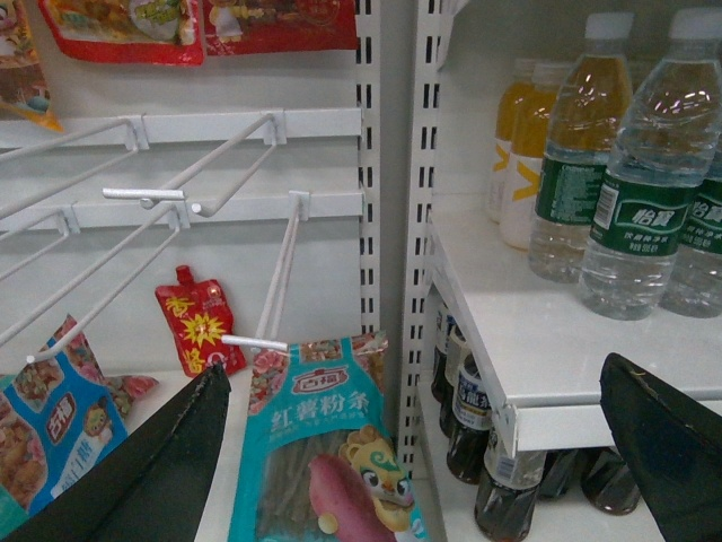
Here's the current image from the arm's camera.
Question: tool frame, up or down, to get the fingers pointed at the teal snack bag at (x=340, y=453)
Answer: Down.

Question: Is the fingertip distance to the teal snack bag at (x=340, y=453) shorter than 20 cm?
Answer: Nope.

